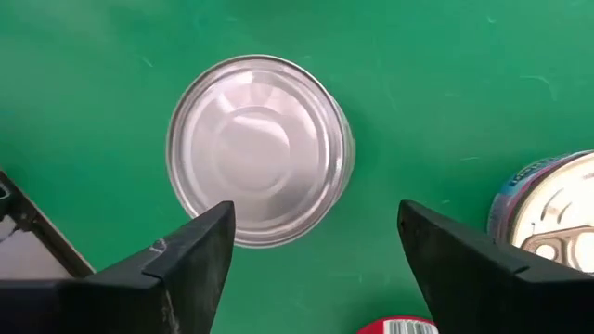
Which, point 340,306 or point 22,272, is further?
point 22,272

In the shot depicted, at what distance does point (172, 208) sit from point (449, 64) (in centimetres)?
20.3

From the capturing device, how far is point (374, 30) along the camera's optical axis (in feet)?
0.572

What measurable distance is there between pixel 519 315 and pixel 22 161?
35.2 centimetres

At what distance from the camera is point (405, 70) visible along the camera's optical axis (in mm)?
171

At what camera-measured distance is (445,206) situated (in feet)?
0.552

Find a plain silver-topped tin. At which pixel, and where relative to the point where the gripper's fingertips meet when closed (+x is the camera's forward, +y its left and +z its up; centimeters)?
(258, 147), offset (1.8, 2.6, 2.5)

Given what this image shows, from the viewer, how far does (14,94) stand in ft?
0.859

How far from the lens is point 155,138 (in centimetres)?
22.2

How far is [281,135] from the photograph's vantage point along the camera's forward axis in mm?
124

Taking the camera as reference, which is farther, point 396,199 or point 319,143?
point 396,199

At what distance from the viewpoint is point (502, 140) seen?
15.8 cm

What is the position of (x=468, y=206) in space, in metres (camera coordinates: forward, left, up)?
(0.165, -0.095, -0.023)

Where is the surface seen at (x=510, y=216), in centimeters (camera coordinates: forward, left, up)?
(13.0, -9.3, -2.3)

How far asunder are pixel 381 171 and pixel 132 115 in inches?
7.32

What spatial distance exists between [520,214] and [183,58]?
21.6 cm

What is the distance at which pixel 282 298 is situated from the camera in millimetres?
199

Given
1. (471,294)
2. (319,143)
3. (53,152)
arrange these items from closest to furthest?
(471,294), (319,143), (53,152)
